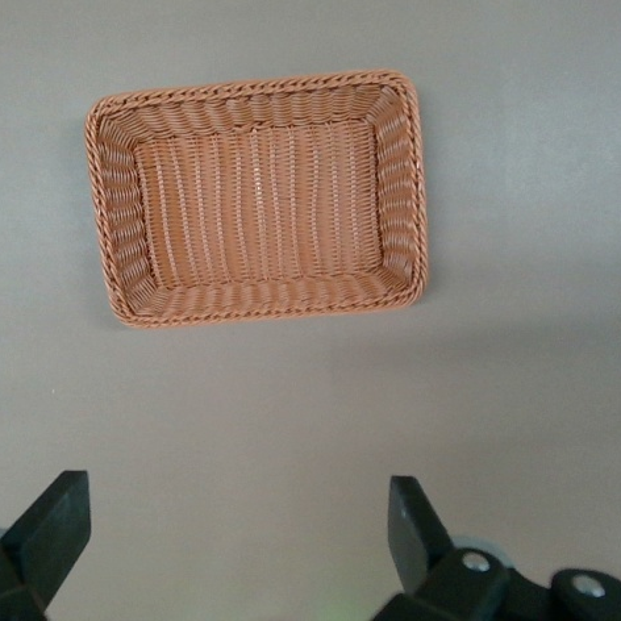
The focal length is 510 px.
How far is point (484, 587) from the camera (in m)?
0.097
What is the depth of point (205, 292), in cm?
59.2
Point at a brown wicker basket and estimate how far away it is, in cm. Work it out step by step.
Location: (251, 199)
Edges: (96, 214), (422, 186)
Size in pixels = √((422 - 96)² + (214 - 186)²) = 327 px
Physical size ≈ 34.3 cm
Depth = focal length · physical size / size in pixels = 510 · 34.3 / 327 = 53.5 cm
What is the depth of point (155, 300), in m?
0.583
